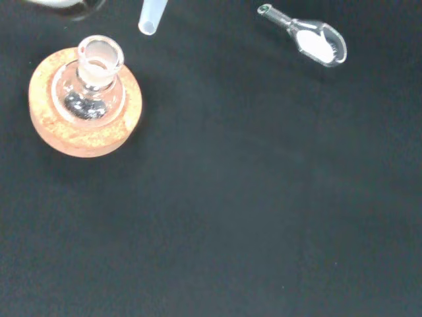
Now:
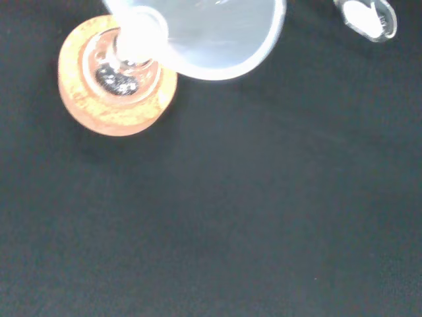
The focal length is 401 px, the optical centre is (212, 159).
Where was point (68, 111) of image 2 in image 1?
[39, 135]
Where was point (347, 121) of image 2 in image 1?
[305, 139]
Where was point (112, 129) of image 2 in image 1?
[81, 151]
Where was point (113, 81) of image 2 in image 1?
[80, 107]
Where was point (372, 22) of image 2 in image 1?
[324, 48]
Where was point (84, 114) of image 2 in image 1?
[54, 137]
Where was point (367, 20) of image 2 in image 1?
[319, 47]
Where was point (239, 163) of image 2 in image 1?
[204, 180]
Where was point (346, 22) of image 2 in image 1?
[300, 50]
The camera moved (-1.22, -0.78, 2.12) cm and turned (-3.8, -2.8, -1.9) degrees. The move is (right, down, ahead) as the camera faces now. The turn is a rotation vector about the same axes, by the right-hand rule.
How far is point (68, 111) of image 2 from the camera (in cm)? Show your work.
In image 1: (39, 135)
Lens distortion: small
With the camera's turn undone = (39, 135) rotated by (3.8, 2.8, 1.9) degrees = (62, 104)
Disparity in y = 104 - 111 = -7 px, too small to triangulate
Depth by eye ~ 28.7 cm
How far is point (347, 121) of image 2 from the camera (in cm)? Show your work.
In image 1: (305, 139)
Lens distortion: small
With the camera's turn undone = (305, 139) rotated by (3.8, 2.8, 1.9) degrees = (328, 115)
Disparity in x = 328 - 347 = -19 px
Pixels from centre = 328 - 212 = 116 px
Depth = (focal length * move right - pixels from centre * move ahead) / disparity = (401 * (-1.22) - 116 * 2.12) / (-19) = (-489.22 - 245.92) / (-19) = -735.14 / (-19) = 38.7 cm
